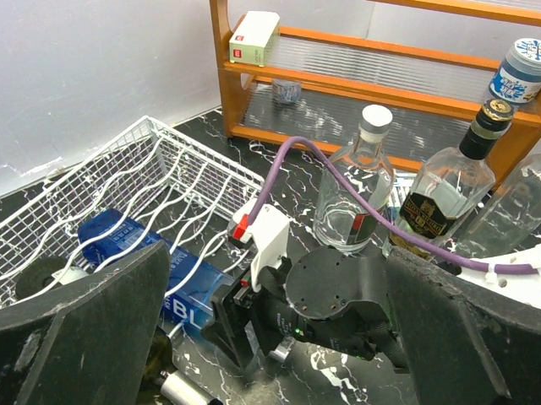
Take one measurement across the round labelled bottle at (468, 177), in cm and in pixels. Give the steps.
Real size: about 6.7 cm
Endpoints: (437, 152), (486, 192)
Size in pixels = sqrt((486 - 437)^2 + (192 - 152)^2) = 63 px
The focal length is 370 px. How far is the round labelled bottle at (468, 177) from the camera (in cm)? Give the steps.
Distance from the camera = focal length * real size / size in pixels = 370 * 6.7 / 63 = 39.3 cm
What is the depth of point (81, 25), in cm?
52.8
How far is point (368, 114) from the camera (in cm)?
39.2
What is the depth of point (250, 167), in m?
0.654
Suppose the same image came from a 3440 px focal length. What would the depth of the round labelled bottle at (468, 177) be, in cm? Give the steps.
Distance from the camera = focal length * real size / size in pixels = 3440 * 6.7 / 63 = 365.8 cm
